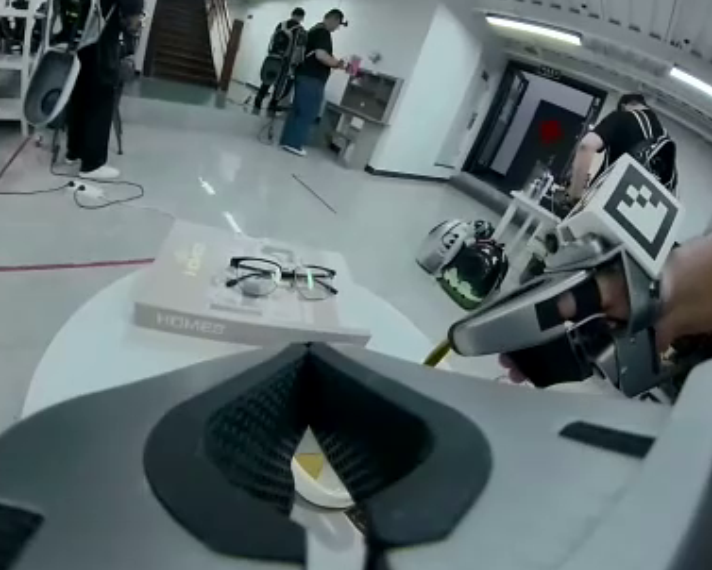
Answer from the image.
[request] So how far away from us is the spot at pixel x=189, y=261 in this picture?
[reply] 0.31 meters
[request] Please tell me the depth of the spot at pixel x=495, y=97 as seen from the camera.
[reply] 4.27 meters
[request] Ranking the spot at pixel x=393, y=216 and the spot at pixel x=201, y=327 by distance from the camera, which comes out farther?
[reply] The spot at pixel x=393, y=216
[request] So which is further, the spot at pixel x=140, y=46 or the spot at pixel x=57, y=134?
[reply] The spot at pixel x=140, y=46
